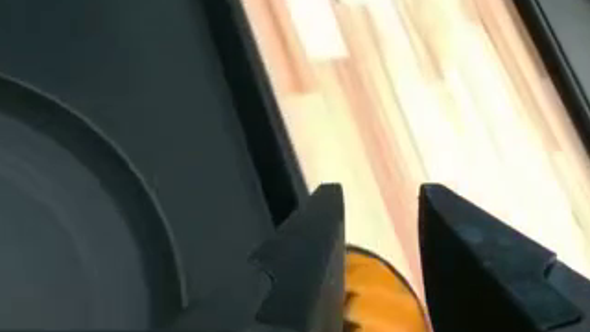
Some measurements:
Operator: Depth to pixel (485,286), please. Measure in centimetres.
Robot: Approximately 7.7 centimetres.
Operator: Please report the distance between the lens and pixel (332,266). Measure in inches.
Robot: Approximately 3.4 inches.
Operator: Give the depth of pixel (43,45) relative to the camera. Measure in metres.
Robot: Approximately 0.351 metres.
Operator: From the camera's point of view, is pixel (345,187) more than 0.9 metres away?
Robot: No.
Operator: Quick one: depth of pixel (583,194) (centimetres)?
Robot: Approximately 55.8 centimetres.
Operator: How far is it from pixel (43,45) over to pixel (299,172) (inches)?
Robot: Approximately 6.7 inches.
